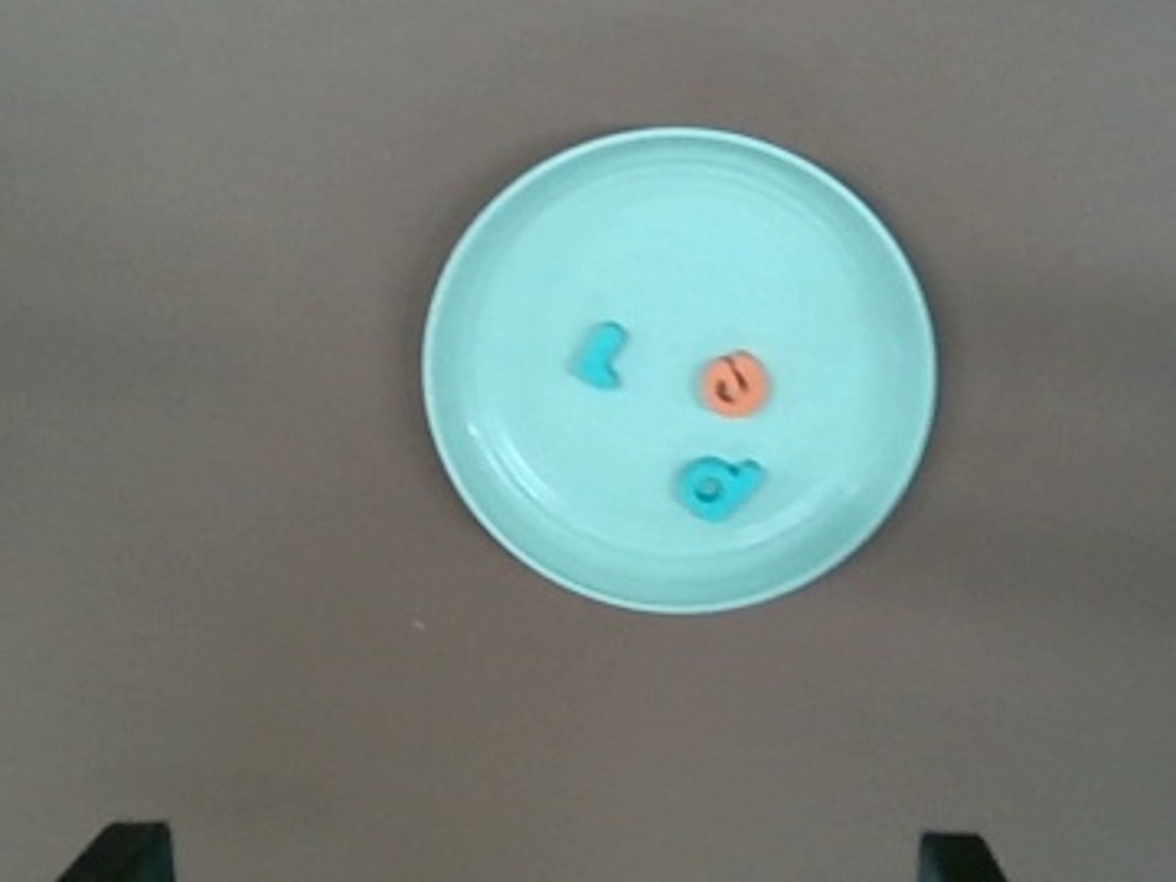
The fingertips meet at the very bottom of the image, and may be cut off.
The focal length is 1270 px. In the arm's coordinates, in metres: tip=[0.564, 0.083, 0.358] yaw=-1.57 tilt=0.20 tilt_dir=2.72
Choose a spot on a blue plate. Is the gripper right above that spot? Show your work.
Blue plate: pixel (651, 256)
Spot straight below the gripper: (679, 287)
Error right in the image ≈ -0.011 m
Error up in the image ≈ 0.012 m
Image right, in the arm's axes = (cos(yaw), sin(yaw)) = (cos(-1.57), sin(-1.57)) = (0.001, -1.000)
Image up, in the arm's axes = (-sin(yaw), cos(yaw)) = (1.000, 0.001)
Move = error right × image right + error up × image up = -0.011 × (0.001, -1.000) + 0.012 × (1.000, 0.001) = (0.012, 0.011) m
New position = tip + move = (0.564, 0.083) + (0.012, 0.011) = (0.576, 0.094) m
Distance to move = √(0.012² + 0.011²) = 0.016 m
Lined up (within 0.02 m)? 0.016 < 0.02, so yes
